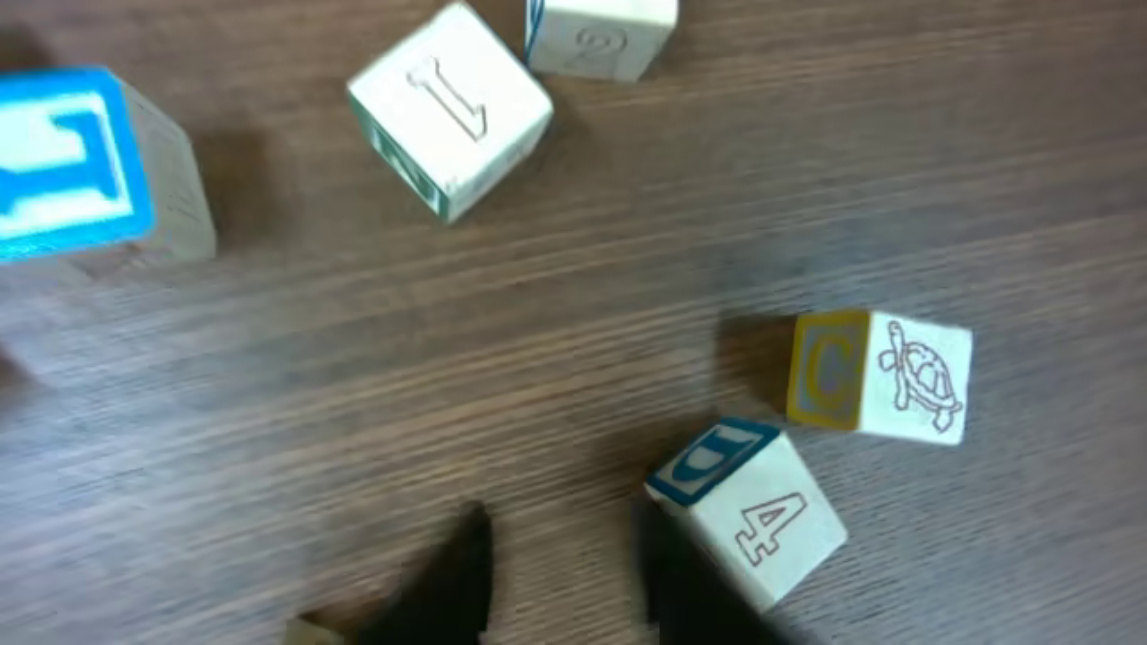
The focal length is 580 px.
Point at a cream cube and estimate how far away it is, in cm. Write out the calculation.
Position in the image: (595, 38)
Edge pixels: (527, 41), (665, 41)
Apparent size = 665 - 527 = 138 px
True size ~ 3.3 cm
Distance from the camera = focal length * true size / apparent size = 580 * 3.3 / 138 = 13.9 cm
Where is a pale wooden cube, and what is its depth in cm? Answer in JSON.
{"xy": [735, 486], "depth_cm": 12.8}
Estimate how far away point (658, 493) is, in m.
0.141
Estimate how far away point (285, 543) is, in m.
0.136
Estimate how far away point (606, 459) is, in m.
0.153
